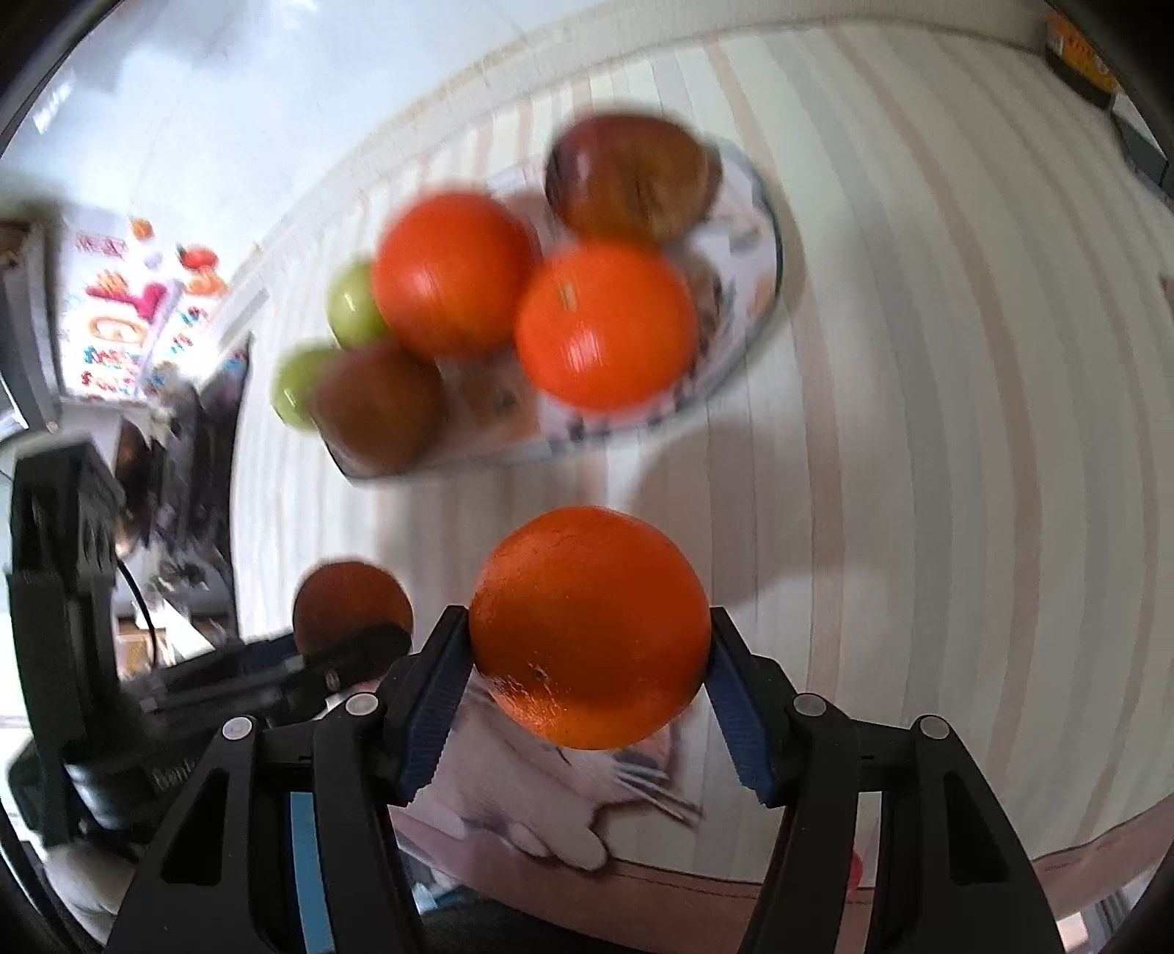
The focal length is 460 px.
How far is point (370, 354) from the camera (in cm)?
18.1
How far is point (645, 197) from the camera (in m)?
0.14
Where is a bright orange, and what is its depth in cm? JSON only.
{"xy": [588, 627], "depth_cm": 9.6}
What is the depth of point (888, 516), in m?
0.13
